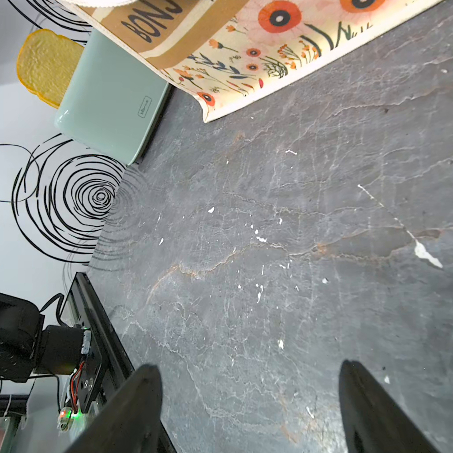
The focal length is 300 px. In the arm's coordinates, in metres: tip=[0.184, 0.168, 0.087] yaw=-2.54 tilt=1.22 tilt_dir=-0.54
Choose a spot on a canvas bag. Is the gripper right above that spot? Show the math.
Canvas bag: at (241, 16)
Where the gripper would land: (380, 388)
Gap right in the picture ≈ -0.016 m
Gap up in the picture ≈ 0.232 m
Picture right, in the arm's axes = (cos(yaw), sin(yaw)) = (cos(-2.54), sin(-2.54)) = (-0.824, -0.566)
Picture up, in the arm's axes = (-sin(yaw), cos(yaw)) = (0.566, -0.824)
Move = gap right × picture right + gap up × picture up = -0.016 × (-0.824, -0.566) + 0.232 × (0.566, -0.824) = (0.144, -0.182) m
New position = tip + move = (0.184, 0.168) + (0.144, -0.182) = (0.328, -0.014) m
Distance to move = √(0.144² + (-0.182)²) = 0.232 m
Lined up (within 0.02 m)? 0.232 ≥ 0.02, so no
